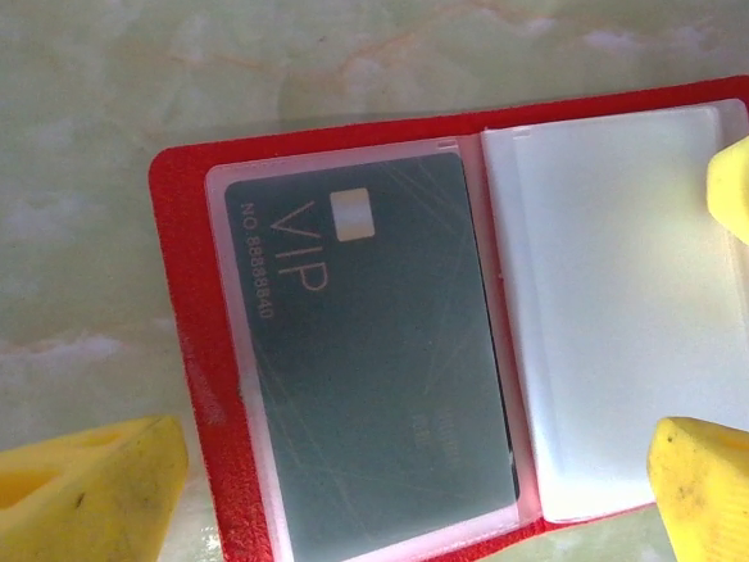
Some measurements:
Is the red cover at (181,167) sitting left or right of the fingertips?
left
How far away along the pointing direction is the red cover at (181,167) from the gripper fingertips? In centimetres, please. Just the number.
3.6
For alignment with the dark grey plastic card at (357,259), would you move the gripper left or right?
left
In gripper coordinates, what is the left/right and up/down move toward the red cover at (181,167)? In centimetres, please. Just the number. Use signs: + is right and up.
(-5.2, 3.5)
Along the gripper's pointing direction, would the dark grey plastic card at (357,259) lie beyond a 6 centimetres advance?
No
